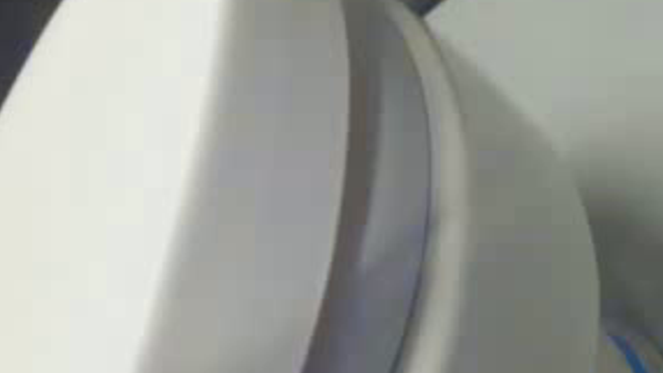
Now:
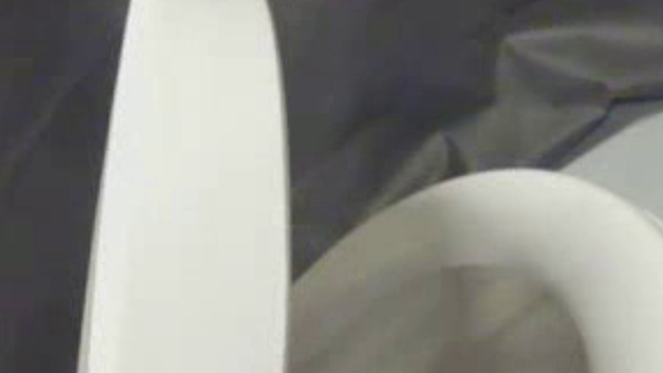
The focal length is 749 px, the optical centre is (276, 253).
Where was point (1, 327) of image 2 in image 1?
out of view
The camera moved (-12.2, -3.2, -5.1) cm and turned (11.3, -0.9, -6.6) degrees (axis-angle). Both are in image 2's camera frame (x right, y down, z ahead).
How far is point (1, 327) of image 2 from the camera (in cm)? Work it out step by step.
Match in image 1: out of view, so can't triangulate
Depth by eye ≈ 98.8 cm
